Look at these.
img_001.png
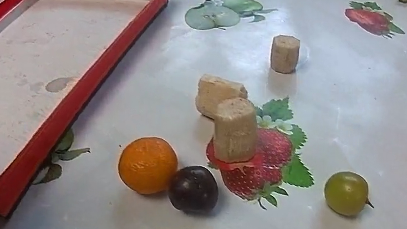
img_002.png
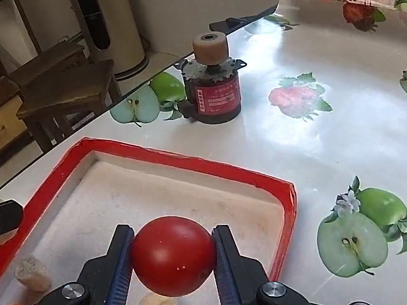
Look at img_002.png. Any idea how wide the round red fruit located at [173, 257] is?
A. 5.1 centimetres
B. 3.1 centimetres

B.

